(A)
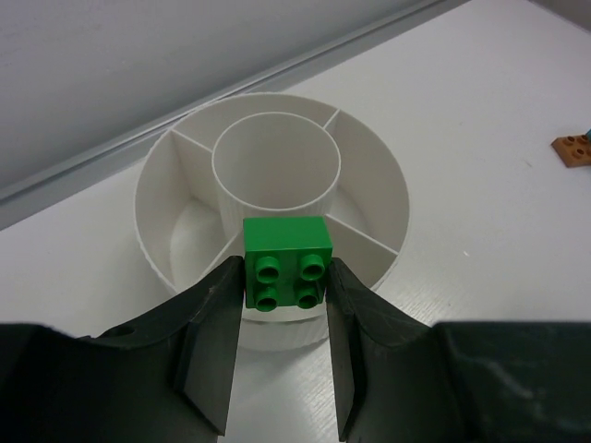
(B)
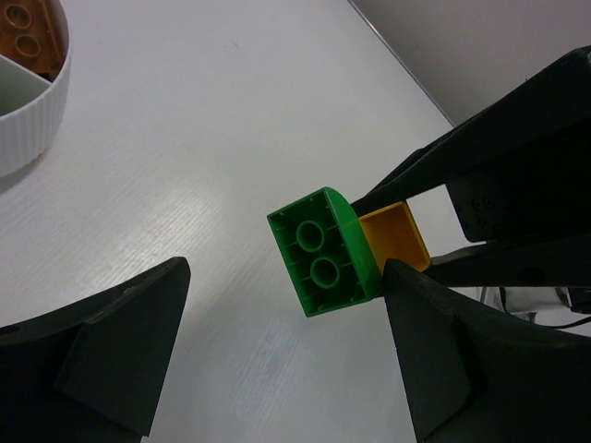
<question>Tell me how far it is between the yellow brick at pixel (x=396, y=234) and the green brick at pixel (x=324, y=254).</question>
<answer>Around 3.8 centimeters.</answer>
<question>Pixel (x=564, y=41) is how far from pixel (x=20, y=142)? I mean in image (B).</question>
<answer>Around 73.4 centimeters, point to point.</answer>
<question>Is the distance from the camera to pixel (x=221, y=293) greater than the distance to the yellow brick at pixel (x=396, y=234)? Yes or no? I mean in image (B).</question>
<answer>yes</answer>
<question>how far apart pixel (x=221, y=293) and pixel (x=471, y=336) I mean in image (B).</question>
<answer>approx 26.3 centimeters</answer>
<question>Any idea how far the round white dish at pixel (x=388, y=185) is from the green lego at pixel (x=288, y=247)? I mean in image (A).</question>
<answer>They're about 10.3 centimeters apart.</answer>
